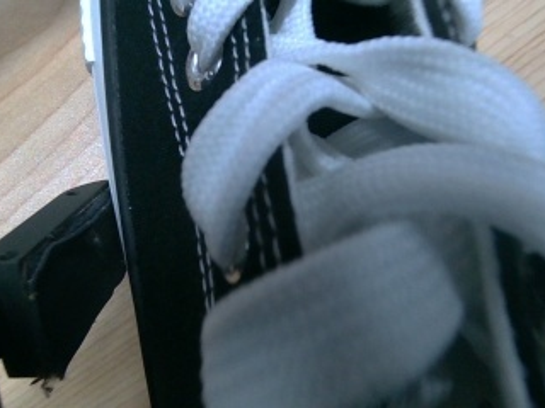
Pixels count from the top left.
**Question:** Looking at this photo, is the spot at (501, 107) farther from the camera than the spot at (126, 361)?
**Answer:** no

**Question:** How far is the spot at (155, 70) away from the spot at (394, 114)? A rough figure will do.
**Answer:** roughly 4 cm

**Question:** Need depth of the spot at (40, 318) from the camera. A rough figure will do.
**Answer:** roughly 6 cm

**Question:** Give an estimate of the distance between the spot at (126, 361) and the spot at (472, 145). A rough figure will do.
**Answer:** roughly 11 cm

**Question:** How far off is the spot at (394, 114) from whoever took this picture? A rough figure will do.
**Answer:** roughly 6 cm

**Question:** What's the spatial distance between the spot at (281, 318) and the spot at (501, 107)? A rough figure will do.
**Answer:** roughly 4 cm

